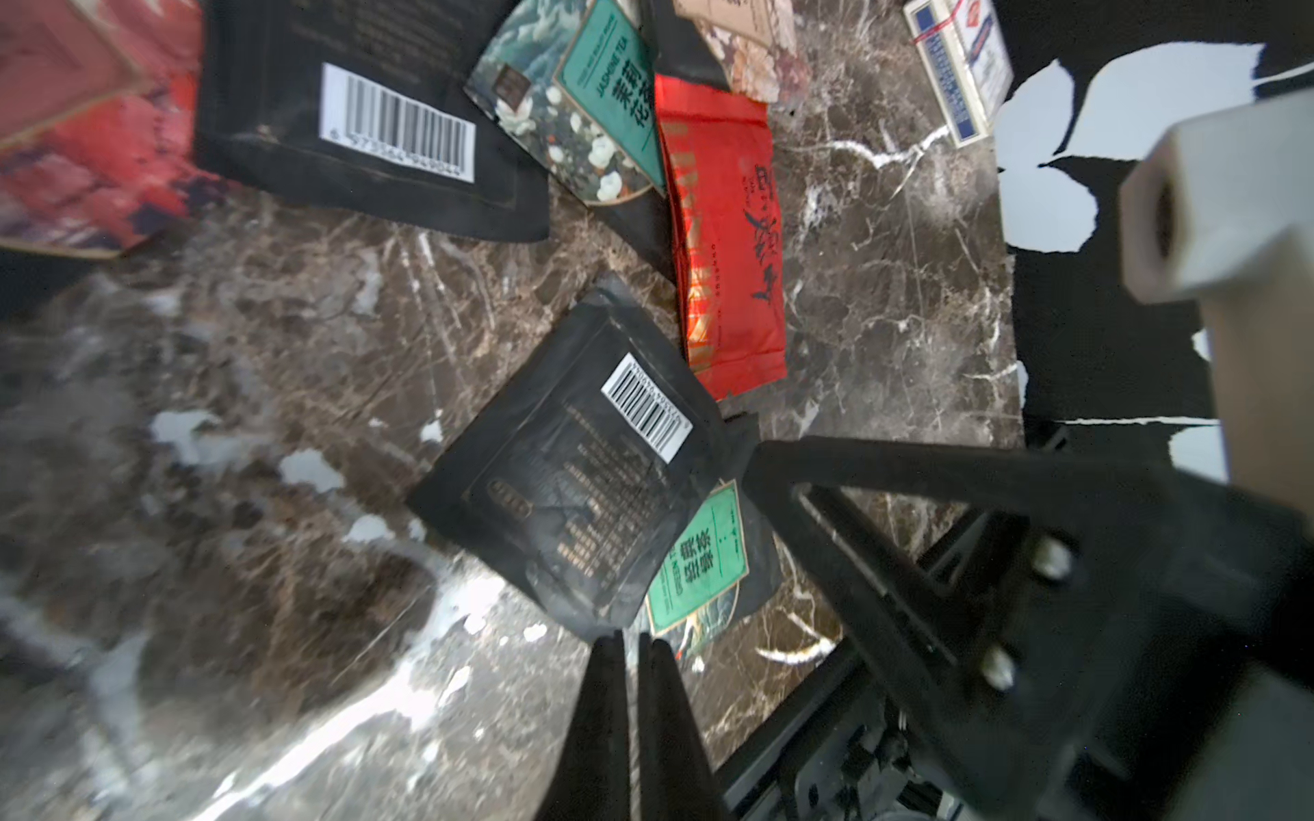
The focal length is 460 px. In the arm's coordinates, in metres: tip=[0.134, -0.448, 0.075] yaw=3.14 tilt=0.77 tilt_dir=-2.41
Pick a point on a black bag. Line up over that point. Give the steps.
Black bag: at (339, 118)
Going straight down, the gripper lands at: (541, 580)
Error right in the picture ≈ -0.051 m
Error up in the picture ≈ 0.114 m
Picture right, in the arm's axes = (cos(yaw), sin(yaw)) = (cos(3.14), sin(3.14)) = (-1.000, 0.002)
Picture up, in the arm's axes = (-sin(yaw), cos(yaw)) = (-0.002, -1.000)
Move = error right × picture right + error up × picture up = -0.051 × (-1.000, 0.002) + 0.114 × (-0.002, -1.000) = (0.051, -0.114) m
Target = tip + move = (0.134, -0.448) + (0.051, -0.114) = (0.185, -0.562) m
Distance to move = √(0.051² + (-0.114)²) = 0.125 m
Lined up already (within 0.02 m)? 0.125 ≥ 0.02, so no
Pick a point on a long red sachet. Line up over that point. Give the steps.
Long red sachet: at (714, 129)
Going straight down, the gripper lands at: (541, 580)
Error right in the picture ≈ 0.058 m
Error up in the picture ≈ 0.140 m
Picture right, in the arm's axes = (cos(yaw), sin(yaw)) = (cos(3.14), sin(3.14)) = (-1.000, 0.002)
Picture up, in the arm's axes = (-sin(yaw), cos(yaw)) = (-0.002, -1.000)
Move = error right × picture right + error up × picture up = 0.058 × (-1.000, 0.002) + 0.140 × (-0.002, -1.000) = (-0.058, -0.140) m
Target = tip + move = (0.134, -0.448) + (-0.058, -0.140) = (0.076, -0.588) m
Distance to move = √((-0.058)² + (-0.140)²) = 0.152 m
Lined up already (within 0.02 m)? 0.152 ≥ 0.02, so no
